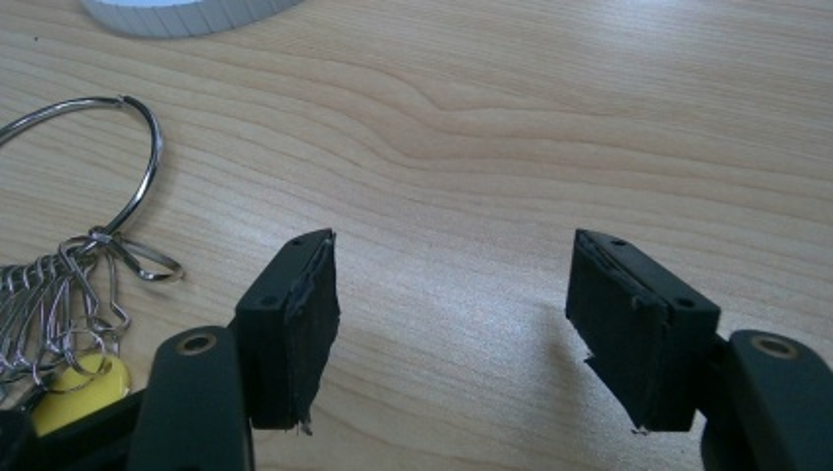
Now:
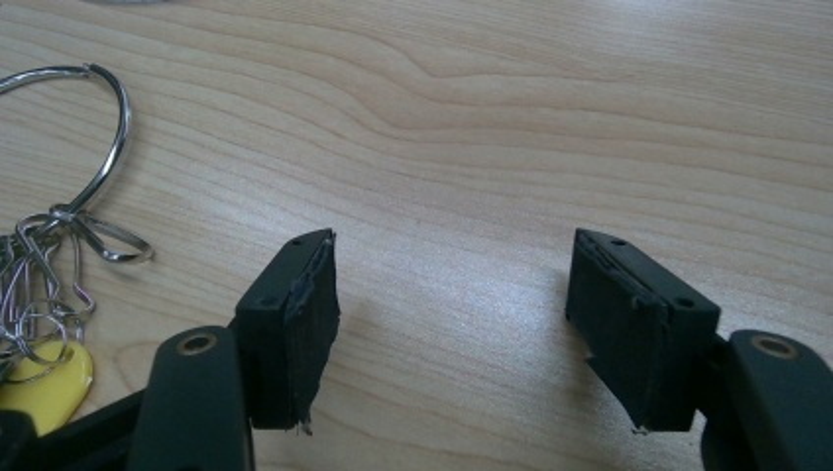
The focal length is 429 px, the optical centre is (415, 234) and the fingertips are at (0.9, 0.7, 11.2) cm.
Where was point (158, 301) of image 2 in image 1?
[189, 317]
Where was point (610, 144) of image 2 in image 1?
[606, 174]
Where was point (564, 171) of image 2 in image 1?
[565, 199]
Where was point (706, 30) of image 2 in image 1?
[693, 69]
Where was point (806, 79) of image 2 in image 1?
[785, 115]
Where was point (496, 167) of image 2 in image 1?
[501, 195]
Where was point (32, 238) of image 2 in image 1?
[73, 258]
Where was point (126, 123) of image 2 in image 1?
[158, 151]
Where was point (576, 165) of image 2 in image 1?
[576, 194]
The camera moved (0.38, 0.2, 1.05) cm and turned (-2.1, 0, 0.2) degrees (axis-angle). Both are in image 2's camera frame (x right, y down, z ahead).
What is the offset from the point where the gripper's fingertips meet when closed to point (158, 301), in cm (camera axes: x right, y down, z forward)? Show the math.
Same point in image 1: (189, 317)
Lens distortion: small
Corrected for the turn = (189, 317) rotated by (2.1, 0, -0.2) degrees = (191, 302)
Disparity in x = 191 - 158 = 33 px
Pixels from centre = 191 - 415 = -224 px
Depth = (focal length · move right - pixels from centre · move ahead) / disparity = (429 · 0.38 - (-224) · 1.05) / 33 = (163.02 - (-235.2)) / 33 = 398.22 / 33 = 12.1 cm
Right of the camera = (x - centre x) · depth / focal length = (158 - 415) · 12.1 / 429 = -7.2 cm
Down from the camera = (y - centre y) · depth / focal length = (301 - 234) · 12.1 / 429 = 1.9 cm
From the fingertips = (right, down, depth) - fingertips = (-7.2, 1.9, 12.1) - (0.9, 0.7, 11.2) = (-8.1, 1.2, 0.9) cm
Between the fingers? no
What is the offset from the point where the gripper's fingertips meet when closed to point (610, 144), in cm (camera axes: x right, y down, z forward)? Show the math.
Same point in image 1: (606, 174)
Lens distortion: small
Corrected for the turn = (606, 174) rotated by (2.1, 0, -0.2) degrees = (607, 157)
Disparity in y = 157 - 144 = 13 px
Pixels from centre = 157 - 234 = -77 px
Depth = (focal length · move down - pixels from centre · move ahead) / disparity = (429 · 0.2 - (-77) · 1.05) / 13 = (85.8 - (-80.85)) / 13 = 166.65 / 13 = 12.8 cm
Right of the camera = (x - centre x) · depth / focal length = (610 - 415) · 12.8 / 429 = 5.8 cm
Down from the camera = (y - centre y) · depth / focal length = (144 - 234) · 12.8 / 429 = -2.7 cm
From the fingertips = (right, down, depth) - fingertips = (5.8, -2.7, 12.8) - (0.9, 0.7, 11.2) = (4.9, -3.4, 1.6) cm
Between the fingers? no
